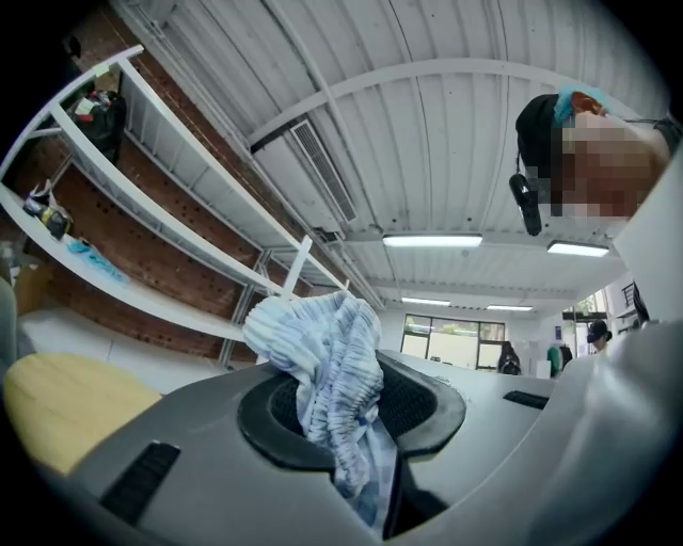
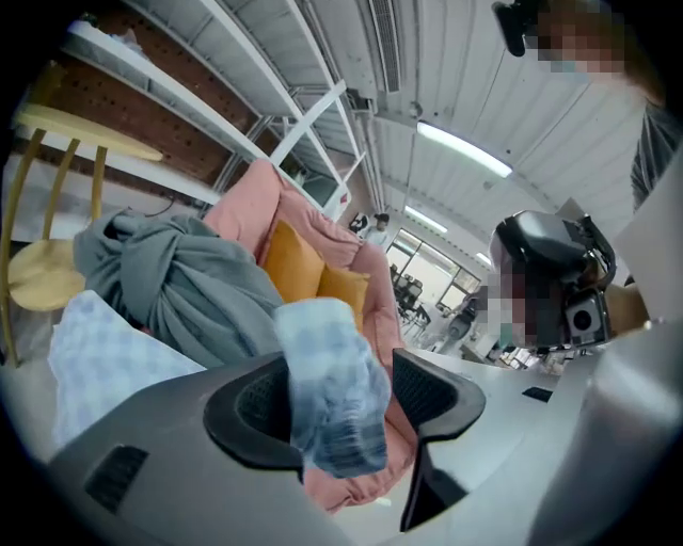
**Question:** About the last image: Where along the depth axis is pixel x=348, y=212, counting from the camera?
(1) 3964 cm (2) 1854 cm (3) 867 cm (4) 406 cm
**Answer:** 4

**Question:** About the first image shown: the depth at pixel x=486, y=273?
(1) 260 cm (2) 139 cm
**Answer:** 1

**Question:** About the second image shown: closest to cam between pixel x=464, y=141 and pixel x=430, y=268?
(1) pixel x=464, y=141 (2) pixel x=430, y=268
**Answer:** 1

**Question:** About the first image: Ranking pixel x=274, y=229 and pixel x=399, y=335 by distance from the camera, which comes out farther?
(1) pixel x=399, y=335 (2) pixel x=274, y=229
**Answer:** 1

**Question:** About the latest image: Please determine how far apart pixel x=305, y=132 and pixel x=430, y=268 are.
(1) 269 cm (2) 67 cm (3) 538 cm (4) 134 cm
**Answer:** 3

